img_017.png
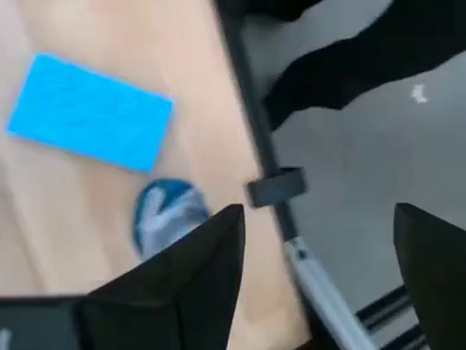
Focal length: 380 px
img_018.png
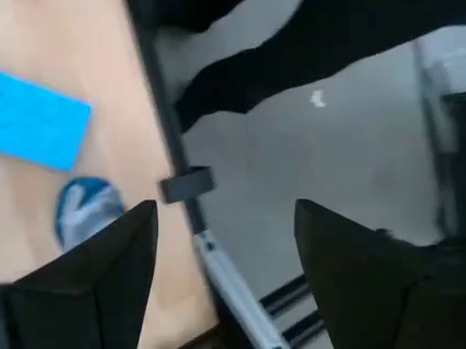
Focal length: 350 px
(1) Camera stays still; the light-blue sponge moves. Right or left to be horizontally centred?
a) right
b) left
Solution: a)
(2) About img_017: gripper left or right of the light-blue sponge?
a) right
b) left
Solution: a)
